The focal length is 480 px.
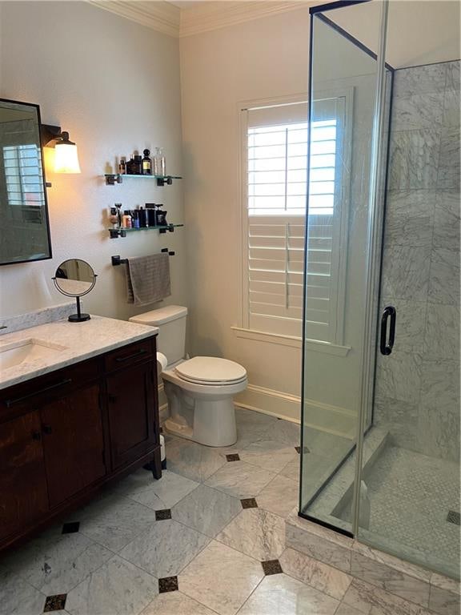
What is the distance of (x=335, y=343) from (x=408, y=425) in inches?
38.0

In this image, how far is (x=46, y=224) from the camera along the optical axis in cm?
255

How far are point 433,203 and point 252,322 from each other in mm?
1446

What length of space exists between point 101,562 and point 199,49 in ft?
10.3

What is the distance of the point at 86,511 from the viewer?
2.47 meters

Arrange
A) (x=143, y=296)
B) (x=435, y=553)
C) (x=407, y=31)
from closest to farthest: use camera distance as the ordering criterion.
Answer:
(x=435, y=553)
(x=407, y=31)
(x=143, y=296)

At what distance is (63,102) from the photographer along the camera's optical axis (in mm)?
2619

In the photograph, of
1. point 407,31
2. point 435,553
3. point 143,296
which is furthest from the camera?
point 143,296

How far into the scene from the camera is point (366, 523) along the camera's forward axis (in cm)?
212

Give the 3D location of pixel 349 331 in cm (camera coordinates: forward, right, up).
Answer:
(215, 53, -11)

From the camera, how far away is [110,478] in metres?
2.41

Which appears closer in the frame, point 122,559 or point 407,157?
point 122,559

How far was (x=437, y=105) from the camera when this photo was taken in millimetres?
2482

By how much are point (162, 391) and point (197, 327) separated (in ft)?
1.86

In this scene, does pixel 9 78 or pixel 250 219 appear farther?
pixel 250 219

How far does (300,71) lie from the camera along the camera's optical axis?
2926mm

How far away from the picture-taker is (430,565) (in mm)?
1928

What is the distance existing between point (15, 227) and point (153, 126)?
1.28 meters

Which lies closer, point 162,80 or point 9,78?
point 9,78

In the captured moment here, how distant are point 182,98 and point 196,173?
21.1 inches

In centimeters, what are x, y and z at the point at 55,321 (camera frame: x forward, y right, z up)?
(268, -98, -8)

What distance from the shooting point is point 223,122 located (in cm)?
329

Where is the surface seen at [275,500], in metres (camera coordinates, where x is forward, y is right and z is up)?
(2.53, 0.24, -1.02)
